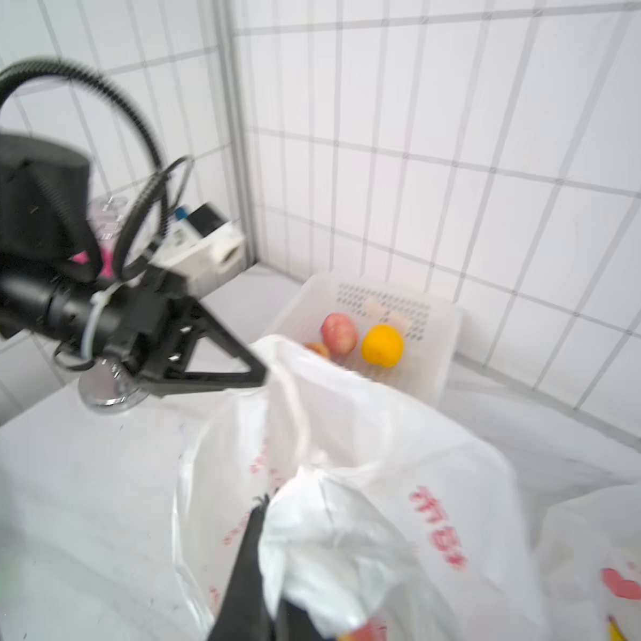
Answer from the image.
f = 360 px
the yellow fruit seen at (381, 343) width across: 6.6cm.
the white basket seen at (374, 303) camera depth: 66.1cm.
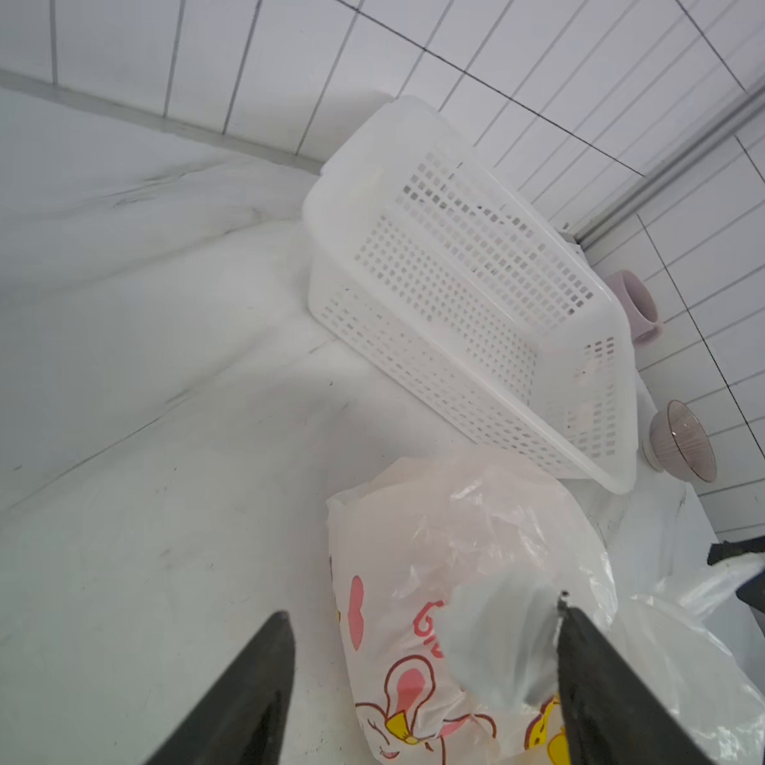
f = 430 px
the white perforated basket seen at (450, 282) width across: 35.2cm.
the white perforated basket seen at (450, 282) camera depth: 52.6cm.
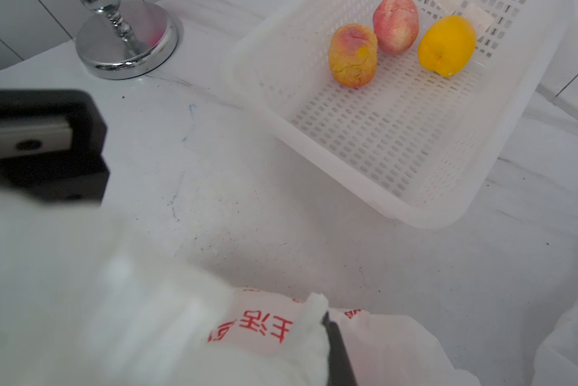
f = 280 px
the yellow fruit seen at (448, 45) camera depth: 37.0cm.
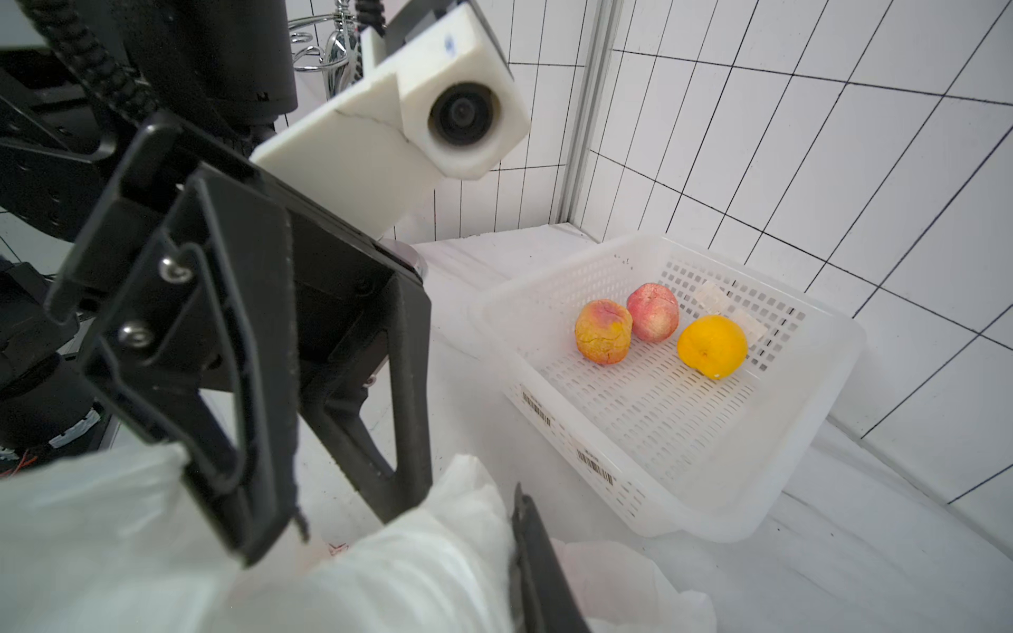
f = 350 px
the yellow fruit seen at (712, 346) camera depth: 42.4cm.
